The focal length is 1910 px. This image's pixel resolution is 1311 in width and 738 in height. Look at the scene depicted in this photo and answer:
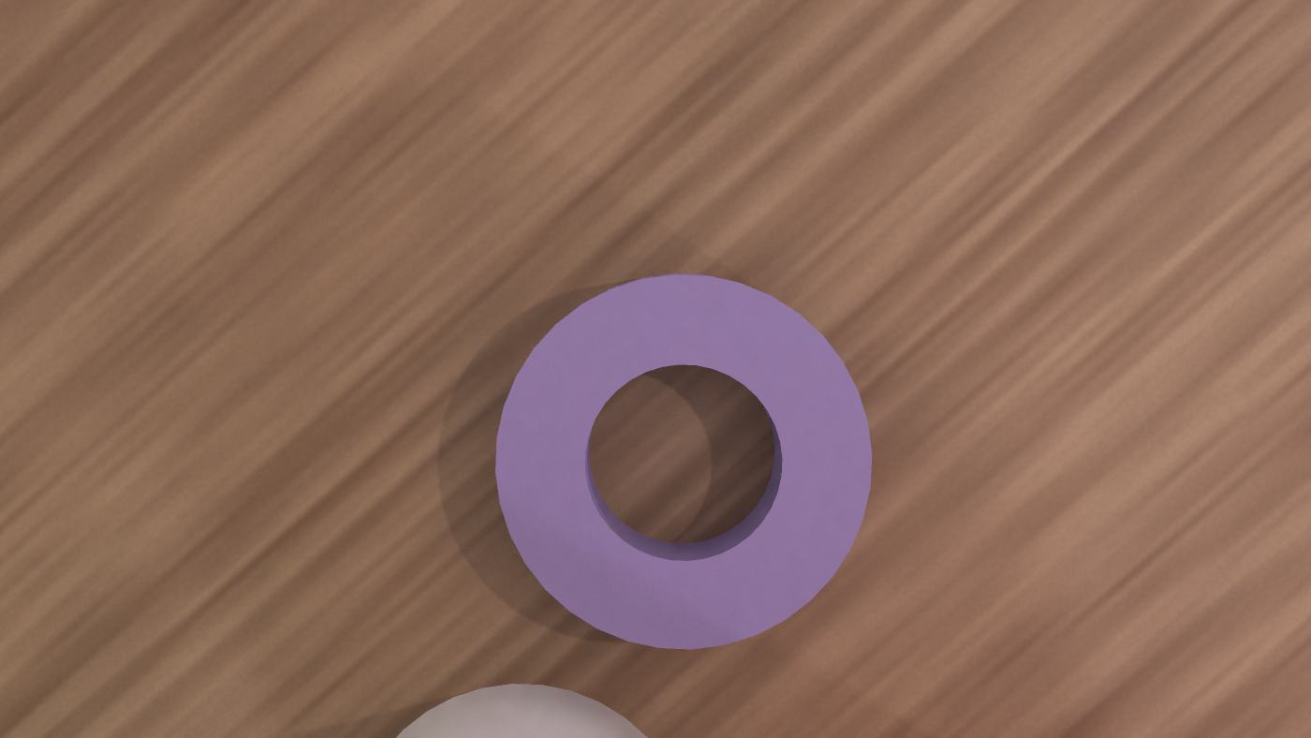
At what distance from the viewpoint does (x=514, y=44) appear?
324 millimetres

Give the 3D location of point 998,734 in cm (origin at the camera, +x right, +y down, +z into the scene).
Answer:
(6.0, 6.4, 33.1)

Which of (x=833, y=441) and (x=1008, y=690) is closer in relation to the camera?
(x=833, y=441)

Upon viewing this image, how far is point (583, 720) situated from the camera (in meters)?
0.314

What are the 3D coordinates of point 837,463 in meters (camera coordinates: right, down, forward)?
(0.030, 0.015, 0.309)

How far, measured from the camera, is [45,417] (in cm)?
32.7

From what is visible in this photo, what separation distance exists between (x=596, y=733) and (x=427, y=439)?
0.192 feet

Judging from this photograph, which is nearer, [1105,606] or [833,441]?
[833,441]

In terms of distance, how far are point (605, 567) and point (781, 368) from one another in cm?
4.3

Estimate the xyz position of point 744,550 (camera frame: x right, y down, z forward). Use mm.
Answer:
(15, 29, 310)

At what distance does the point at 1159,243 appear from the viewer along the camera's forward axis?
0.326 meters

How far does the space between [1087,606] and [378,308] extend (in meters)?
0.133

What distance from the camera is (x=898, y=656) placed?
330mm

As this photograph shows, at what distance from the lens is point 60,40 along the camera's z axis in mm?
324

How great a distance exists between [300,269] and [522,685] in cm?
8.1

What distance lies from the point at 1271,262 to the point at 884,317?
67 millimetres

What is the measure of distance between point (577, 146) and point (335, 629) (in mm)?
93

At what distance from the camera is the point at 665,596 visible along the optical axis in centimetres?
31.0

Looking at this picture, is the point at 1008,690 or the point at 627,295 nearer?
the point at 627,295

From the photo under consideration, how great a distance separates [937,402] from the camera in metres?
0.327

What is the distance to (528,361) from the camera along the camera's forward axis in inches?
12.12
